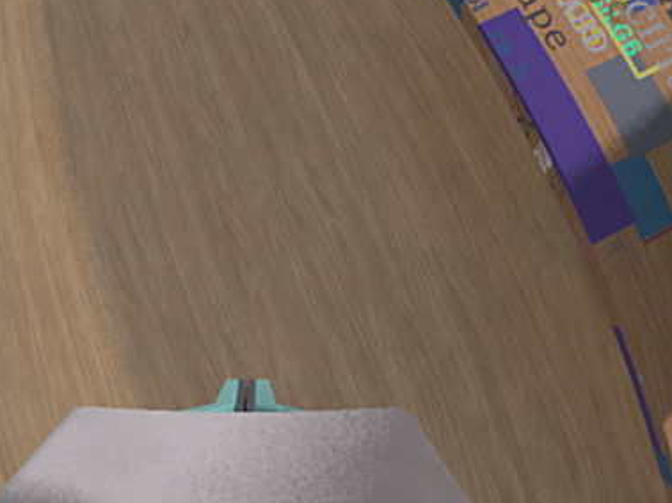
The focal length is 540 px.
Only counting the approach direction, the spot at (653, 95) is forward of the fingertip plane by 57 millimetres.
With respect to the gripper tips, the lateral displacement of the spot at (653, 95) is 200 millimetres to the right.
